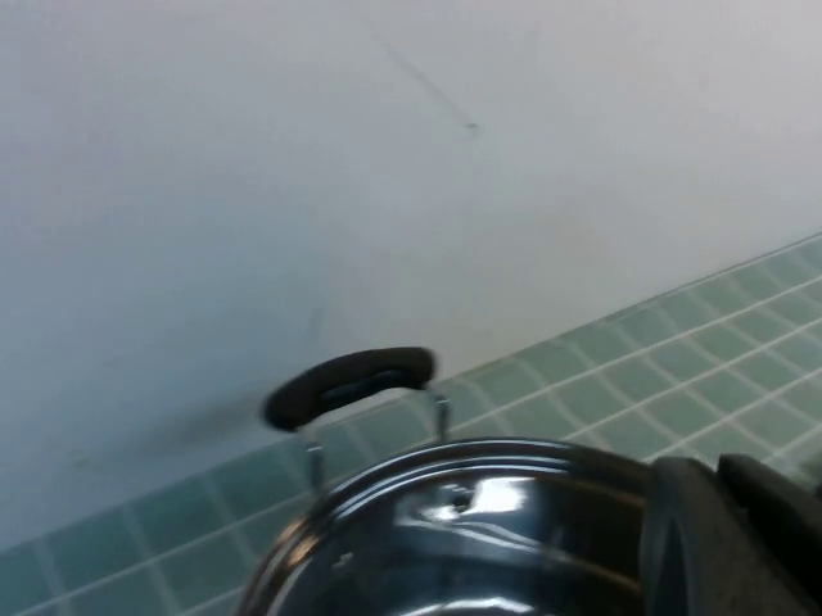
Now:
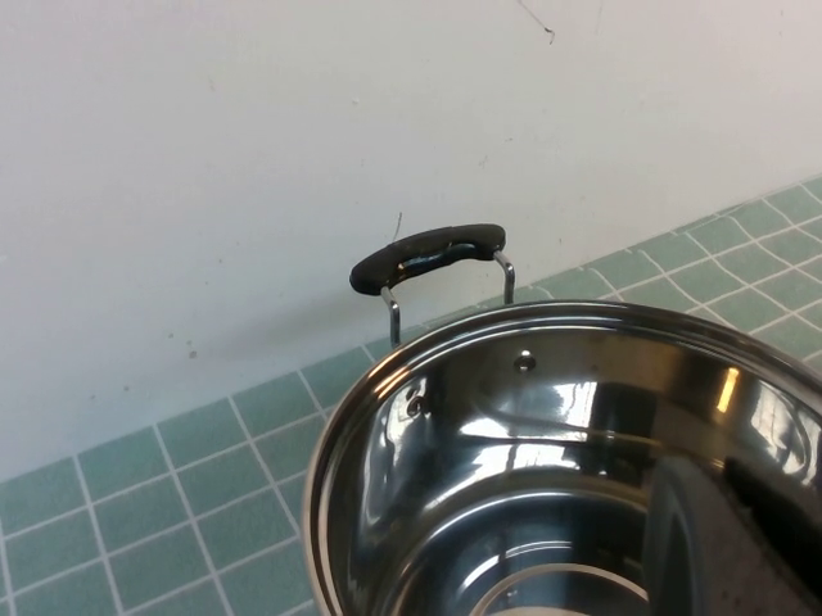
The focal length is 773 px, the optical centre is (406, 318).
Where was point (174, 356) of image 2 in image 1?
[62, 466]
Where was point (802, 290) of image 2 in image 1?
[734, 392]
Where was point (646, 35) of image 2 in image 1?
[580, 136]
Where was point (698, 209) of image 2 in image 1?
[628, 302]
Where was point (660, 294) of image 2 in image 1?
[593, 391]
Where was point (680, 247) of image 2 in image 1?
[609, 338]
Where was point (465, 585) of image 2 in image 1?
out of view
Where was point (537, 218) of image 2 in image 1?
[468, 313]
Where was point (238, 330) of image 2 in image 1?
[138, 436]
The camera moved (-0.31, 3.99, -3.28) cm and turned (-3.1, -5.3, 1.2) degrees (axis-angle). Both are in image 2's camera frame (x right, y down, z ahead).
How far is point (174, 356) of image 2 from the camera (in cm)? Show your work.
In image 1: (62, 466)
Lens distortion: small
With the camera's turn undone = (62, 466) rotated by (3.1, 5.3, -1.2) degrees = (150, 425)
Shift in y = 425 - 356 = 69 px
Pixels from centre = 425 - 318 = 107 px
Depth = (focal length * move down - pixels from centre * move ahead) / shift = (773 * 3.99 - 107 * (-3.28)) / 69 = (3084.27 - (-350.96)) / 69 = 3435.23 / 69 = 49.8 cm
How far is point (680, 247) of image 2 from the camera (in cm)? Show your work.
In image 1: (609, 338)
Lens distortion: small
With the camera's turn undone = (609, 338) rotated by (3.1, 5.3, -1.2) degrees = (688, 291)
Shift in y = 291 - 247 = 44 px
Pixels from centre = 291 - 318 = -27 px
Depth = (focal length * move down - pixels from centre * move ahead) / shift = (773 * 3.99 - (-27) * (-3.28)) / 44 = (3084.27 - 88.56) / 44 = 2995.71 / 44 = 68.1 cm
